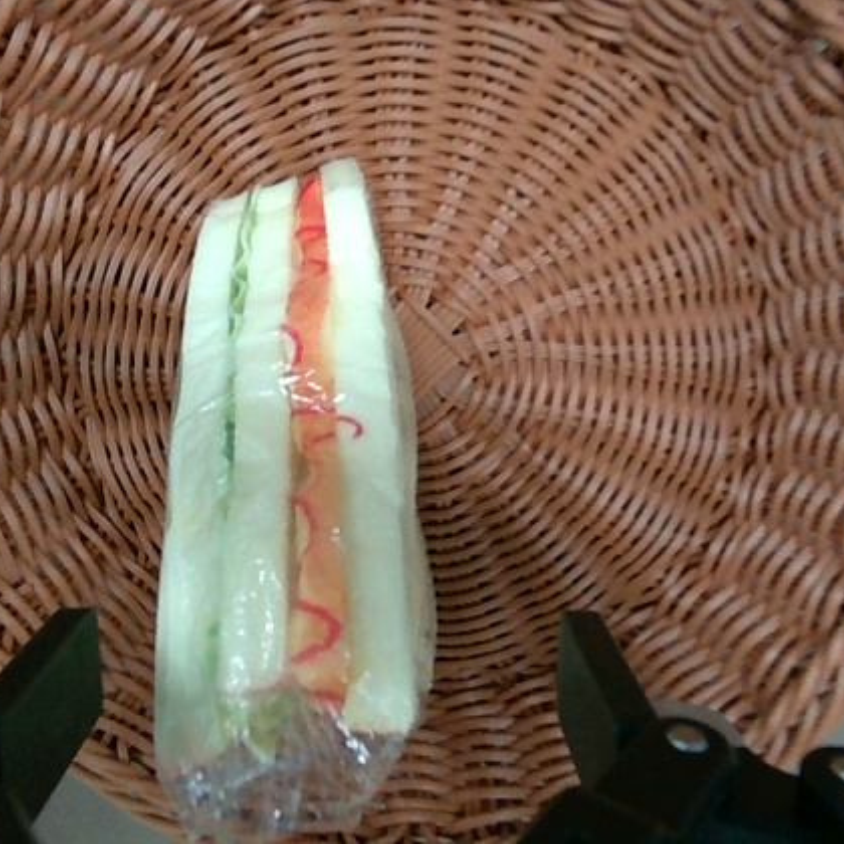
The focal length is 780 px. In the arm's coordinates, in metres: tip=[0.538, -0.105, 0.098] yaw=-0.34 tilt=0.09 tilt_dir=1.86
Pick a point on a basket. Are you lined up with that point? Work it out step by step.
Basket: at (650, 125)
Spot straight below the gripper: (335, 621)
Gap right in the image ~ 0.086 m
Gap up in the image ~ 0.117 m
Image right, in the arm's axes = (cos(yaw), sin(yaw)) = (cos(-0.34), sin(-0.34)) = (0.943, -0.333)
Image up, in the arm's axes = (-sin(yaw), cos(yaw)) = (0.333, 0.943)
Move = gap right * image right + gap up * image up = 0.086 * (0.943, -0.333) + 0.117 * (0.333, 0.943) = (0.120, 0.082) m
Target = tip + move = (0.538, -0.105) + (0.120, 0.082) = (0.658, -0.023) m
Length of the move = sqrt(0.120**2 + 0.082**2) = 0.145 m
Lined up (within 0.02 m)? 0.145 >= 0.02, so no
